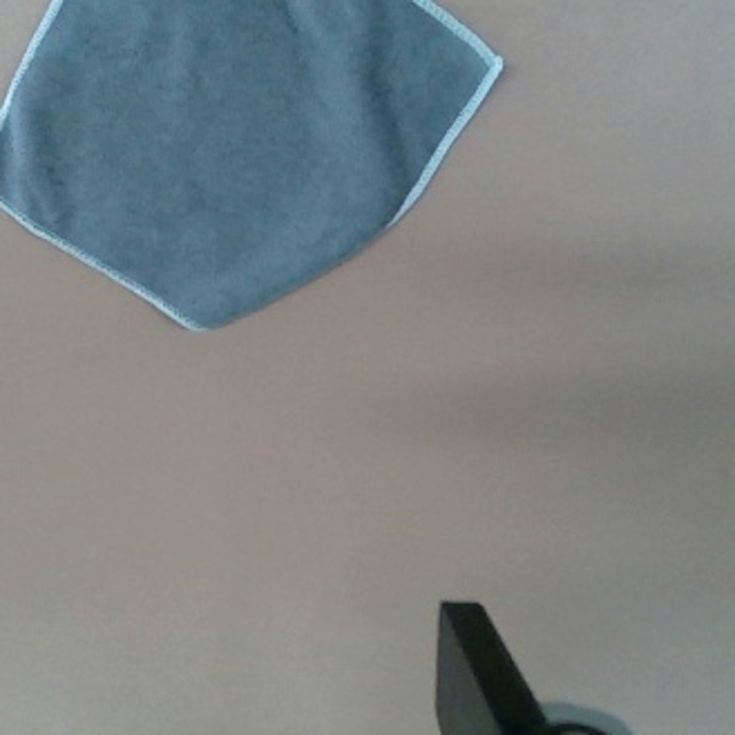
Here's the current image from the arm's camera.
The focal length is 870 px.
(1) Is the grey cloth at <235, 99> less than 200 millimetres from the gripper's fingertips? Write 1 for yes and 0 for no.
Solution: 0
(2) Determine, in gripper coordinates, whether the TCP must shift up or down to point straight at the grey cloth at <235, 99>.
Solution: up
